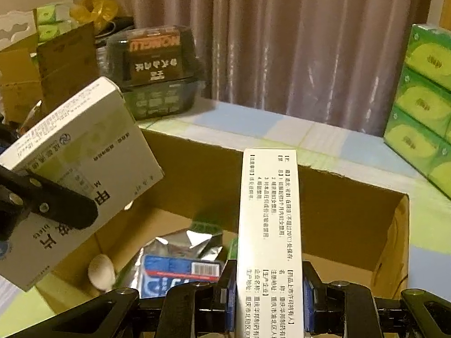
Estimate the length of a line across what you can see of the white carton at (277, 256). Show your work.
Real size ~ 2.3 cm
Opposite edges: (237, 256), (301, 256)
Size in the image = 301 - 237 = 64 px
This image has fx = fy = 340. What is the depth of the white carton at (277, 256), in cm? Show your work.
Distance from the camera = focal length * real size / size in the image = 340 * 2.3 / 64 = 12.2 cm
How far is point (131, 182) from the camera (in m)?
0.190
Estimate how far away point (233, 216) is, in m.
0.426
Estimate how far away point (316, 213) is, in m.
0.378
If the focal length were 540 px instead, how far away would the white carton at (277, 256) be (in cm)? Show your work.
Distance from the camera = focal length * real size / size in the image = 540 * 2.3 / 64 = 19.4 cm
